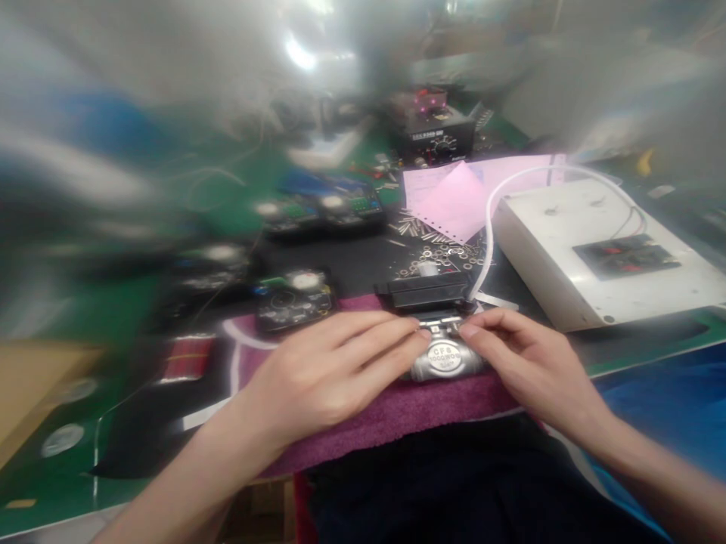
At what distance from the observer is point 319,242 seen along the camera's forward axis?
0.369 metres

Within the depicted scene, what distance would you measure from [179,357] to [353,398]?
22.9 cm

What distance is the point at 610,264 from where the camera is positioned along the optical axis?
0.174 m

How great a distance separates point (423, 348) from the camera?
0.177m

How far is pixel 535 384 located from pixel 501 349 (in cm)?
3.3

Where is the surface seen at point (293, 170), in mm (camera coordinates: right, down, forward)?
(-136, -270, 503)

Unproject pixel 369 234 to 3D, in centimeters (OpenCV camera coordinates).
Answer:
(1.1, -7.3, 35.4)

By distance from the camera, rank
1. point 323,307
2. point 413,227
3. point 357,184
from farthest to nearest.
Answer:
point 357,184 → point 413,227 → point 323,307

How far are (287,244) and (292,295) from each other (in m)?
0.145

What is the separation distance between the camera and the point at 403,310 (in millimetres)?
212

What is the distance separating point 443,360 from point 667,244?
0.238 meters

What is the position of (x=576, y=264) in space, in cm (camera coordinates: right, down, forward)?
(19.1, -0.9, 18.5)

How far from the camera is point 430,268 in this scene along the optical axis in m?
0.223

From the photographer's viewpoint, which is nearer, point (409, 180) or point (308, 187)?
point (409, 180)

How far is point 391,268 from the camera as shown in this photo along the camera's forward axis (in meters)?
0.317

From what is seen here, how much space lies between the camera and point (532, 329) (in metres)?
0.168

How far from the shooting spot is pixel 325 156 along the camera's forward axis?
0.485 meters

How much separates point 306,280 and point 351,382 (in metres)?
0.142

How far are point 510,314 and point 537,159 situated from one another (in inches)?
13.30

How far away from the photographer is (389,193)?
403mm

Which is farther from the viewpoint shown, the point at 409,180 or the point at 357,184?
the point at 357,184

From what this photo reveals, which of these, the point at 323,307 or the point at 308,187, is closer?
the point at 323,307

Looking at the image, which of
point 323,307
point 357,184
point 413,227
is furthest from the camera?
point 357,184
